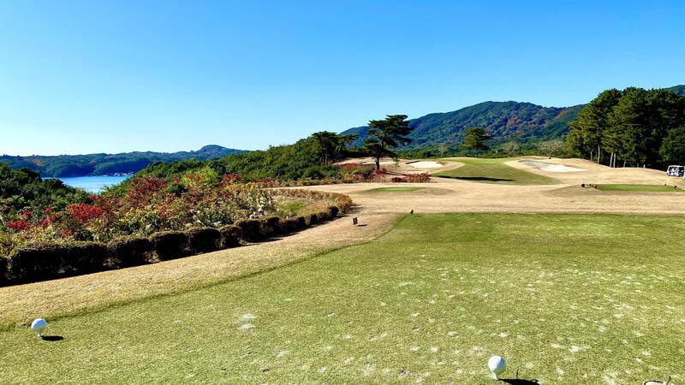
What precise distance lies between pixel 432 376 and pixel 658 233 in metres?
15.1

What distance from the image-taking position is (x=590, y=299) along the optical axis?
313 inches

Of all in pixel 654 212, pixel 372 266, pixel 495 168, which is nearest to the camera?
pixel 372 266

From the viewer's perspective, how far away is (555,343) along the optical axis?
607 cm

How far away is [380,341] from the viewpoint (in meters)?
6.37

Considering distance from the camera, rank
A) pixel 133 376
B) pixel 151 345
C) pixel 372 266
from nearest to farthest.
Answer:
pixel 133 376
pixel 151 345
pixel 372 266

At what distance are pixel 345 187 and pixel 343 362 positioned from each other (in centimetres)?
3713

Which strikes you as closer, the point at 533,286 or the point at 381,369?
the point at 381,369

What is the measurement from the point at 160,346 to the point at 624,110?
75.1 m

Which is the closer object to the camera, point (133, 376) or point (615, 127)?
point (133, 376)

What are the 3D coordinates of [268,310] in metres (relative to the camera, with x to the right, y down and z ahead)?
(-1.65, 2.65, 7.97)

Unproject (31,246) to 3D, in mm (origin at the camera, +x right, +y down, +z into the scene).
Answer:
(-10038, 1754, 11523)

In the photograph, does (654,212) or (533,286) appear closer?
(533,286)

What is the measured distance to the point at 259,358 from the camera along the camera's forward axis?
589 centimetres

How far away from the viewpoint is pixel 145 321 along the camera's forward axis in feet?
25.0

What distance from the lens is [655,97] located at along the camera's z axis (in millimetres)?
61938

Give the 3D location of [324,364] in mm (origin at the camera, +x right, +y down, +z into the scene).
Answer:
(-278, 2723, 5668)

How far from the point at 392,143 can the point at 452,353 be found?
52.6 m

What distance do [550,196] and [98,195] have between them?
125 feet

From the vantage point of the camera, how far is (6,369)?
572 centimetres

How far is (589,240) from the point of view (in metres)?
13.9

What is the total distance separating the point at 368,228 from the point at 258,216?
312 inches

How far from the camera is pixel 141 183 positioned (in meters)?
30.0
